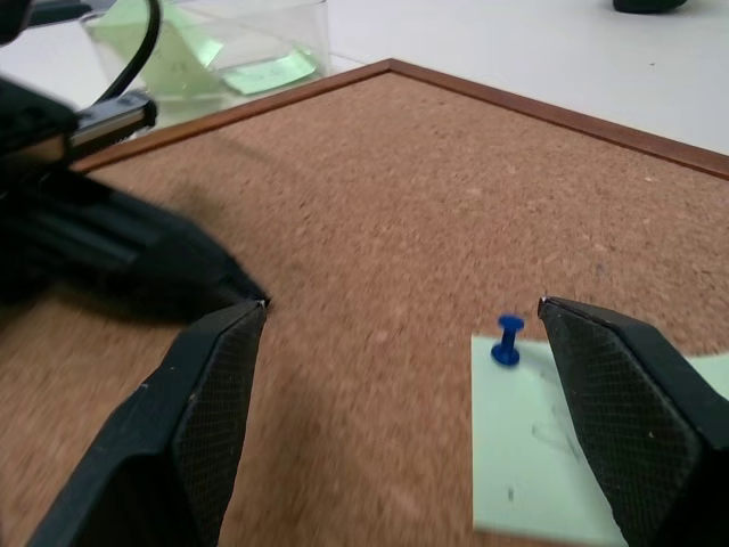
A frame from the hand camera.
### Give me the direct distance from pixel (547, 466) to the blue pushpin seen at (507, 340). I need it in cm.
3.2 cm

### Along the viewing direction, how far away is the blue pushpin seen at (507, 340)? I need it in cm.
11.7 cm

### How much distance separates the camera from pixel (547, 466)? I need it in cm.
9.9 cm

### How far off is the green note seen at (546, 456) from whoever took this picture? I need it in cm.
10.1 cm

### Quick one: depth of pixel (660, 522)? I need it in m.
0.064 m

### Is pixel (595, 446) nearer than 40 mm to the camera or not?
no

